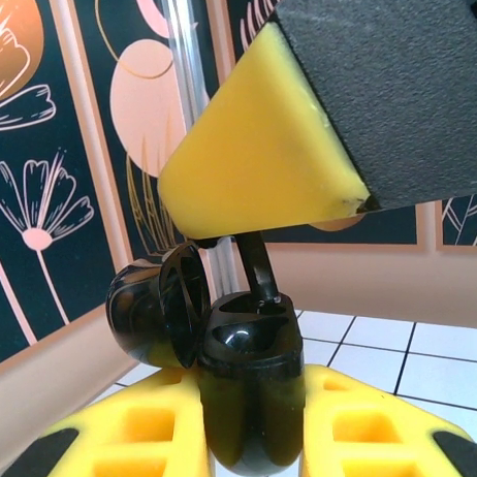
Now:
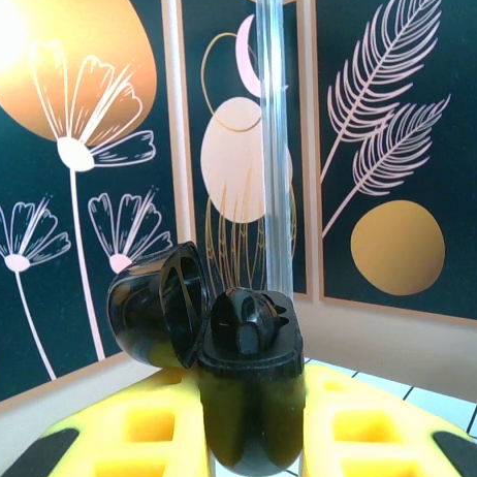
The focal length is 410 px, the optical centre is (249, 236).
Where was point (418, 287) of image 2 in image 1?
[351, 222]
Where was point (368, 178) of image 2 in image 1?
hidden
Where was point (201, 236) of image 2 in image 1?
[125, 197]
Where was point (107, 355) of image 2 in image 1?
[39, 338]
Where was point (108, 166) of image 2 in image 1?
[0, 130]
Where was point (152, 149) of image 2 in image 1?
[51, 105]
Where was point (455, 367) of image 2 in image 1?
[392, 291]
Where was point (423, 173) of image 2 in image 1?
hidden
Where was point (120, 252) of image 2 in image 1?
[33, 226]
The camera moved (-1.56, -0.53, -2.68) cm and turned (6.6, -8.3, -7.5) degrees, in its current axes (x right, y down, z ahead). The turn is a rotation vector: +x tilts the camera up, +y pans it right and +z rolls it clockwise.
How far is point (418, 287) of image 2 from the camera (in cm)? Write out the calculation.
Match in image 1: (351, 222)
Lens distortion: small
Corrected for the turn = (351, 222) rotated by (-6.6, 8.3, 7.5) degrees = (415, 288)
Disparity in x = 415 - 418 = -3 px, too small to triangulate
Estimated depth ≈ 74.8 cm
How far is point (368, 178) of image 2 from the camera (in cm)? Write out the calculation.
Match in image 1: hidden, so can't triangulate
Estimated depth ≈ 77.9 cm
